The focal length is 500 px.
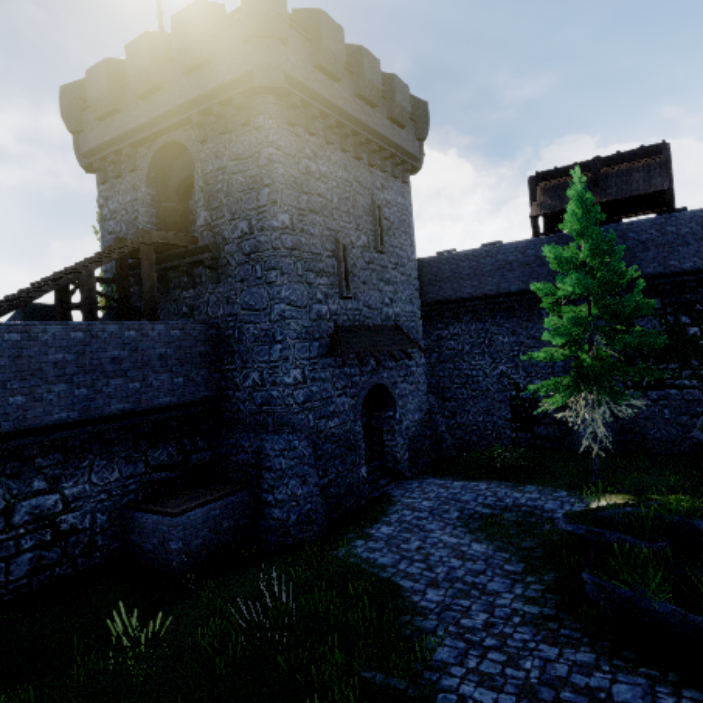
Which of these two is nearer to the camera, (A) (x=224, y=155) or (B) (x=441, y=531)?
(B) (x=441, y=531)

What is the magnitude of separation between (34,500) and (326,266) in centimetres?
1080

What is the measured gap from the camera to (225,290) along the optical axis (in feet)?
55.9

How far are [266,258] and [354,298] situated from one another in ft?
13.8

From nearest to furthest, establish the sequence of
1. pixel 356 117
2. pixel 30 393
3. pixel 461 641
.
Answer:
1. pixel 461 641
2. pixel 30 393
3. pixel 356 117

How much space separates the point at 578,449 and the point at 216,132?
20.6m

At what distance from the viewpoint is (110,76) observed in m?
18.7

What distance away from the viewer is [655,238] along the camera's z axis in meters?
21.4

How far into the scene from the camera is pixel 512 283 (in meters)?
25.0

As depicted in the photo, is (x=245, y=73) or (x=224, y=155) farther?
(x=224, y=155)

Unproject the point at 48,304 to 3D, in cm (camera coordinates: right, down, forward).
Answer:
(-1003, -156, 1695)

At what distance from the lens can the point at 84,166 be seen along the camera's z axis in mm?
20725

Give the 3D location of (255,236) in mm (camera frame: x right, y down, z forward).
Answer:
(-3082, -3727, 16149)

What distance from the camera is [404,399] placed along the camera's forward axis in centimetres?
2166

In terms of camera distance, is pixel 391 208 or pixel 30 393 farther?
pixel 391 208

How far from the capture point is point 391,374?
2089cm

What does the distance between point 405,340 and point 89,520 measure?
42.4ft

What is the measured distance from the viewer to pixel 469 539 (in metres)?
13.5

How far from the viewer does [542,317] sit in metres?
24.7

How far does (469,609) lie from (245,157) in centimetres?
1429

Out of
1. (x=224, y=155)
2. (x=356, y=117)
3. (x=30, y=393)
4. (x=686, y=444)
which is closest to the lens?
(x=30, y=393)

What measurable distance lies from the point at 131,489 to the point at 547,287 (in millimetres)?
14791

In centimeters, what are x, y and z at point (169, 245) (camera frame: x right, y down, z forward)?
(-645, -379, 1799)
